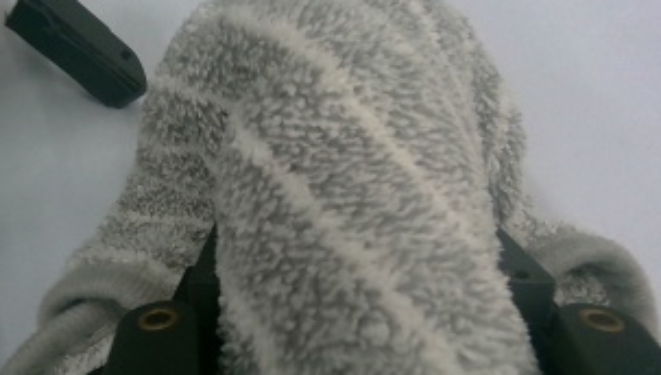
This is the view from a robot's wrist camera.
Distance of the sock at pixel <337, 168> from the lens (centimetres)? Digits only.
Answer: 6.6
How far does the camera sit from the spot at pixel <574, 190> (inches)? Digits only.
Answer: 6.0
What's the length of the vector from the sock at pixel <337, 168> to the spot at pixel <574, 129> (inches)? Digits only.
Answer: 5.1
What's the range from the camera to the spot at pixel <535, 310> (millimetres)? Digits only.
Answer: 73
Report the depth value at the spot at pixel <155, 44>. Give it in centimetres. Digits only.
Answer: 17.1
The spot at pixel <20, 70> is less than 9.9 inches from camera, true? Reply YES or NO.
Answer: YES.
